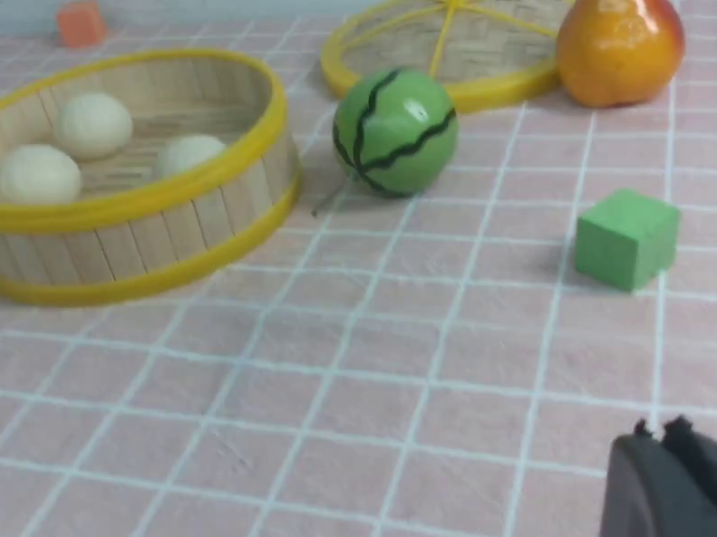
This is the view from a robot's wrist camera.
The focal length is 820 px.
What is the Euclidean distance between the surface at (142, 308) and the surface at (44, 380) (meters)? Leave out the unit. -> 0.061
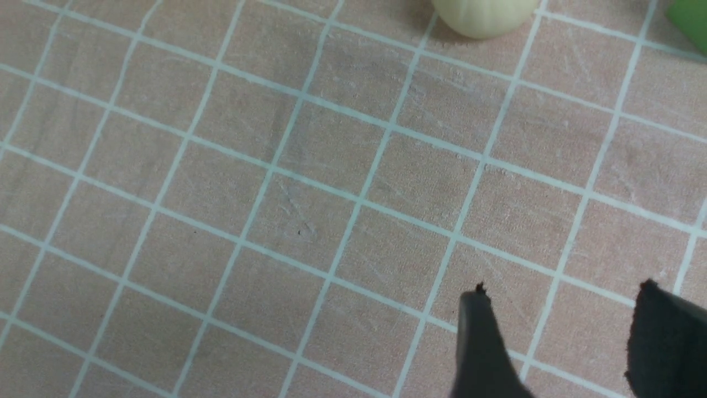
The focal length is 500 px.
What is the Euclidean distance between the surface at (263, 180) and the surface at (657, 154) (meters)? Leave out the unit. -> 0.189
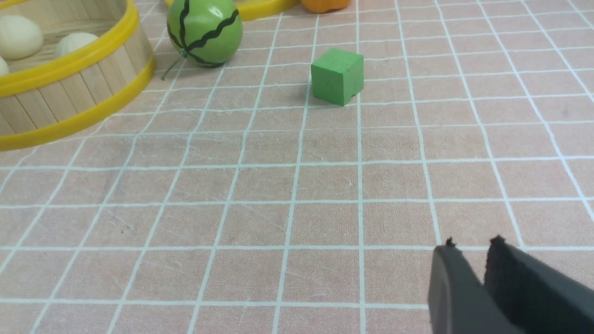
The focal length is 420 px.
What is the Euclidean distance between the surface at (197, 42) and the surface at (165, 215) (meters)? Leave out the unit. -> 0.194
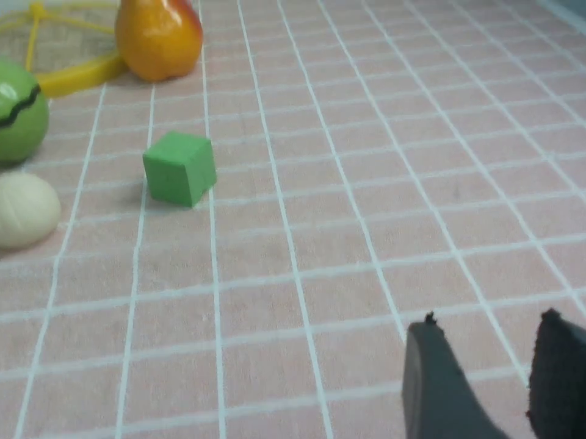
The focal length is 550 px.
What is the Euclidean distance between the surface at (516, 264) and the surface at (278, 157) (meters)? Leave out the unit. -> 0.182
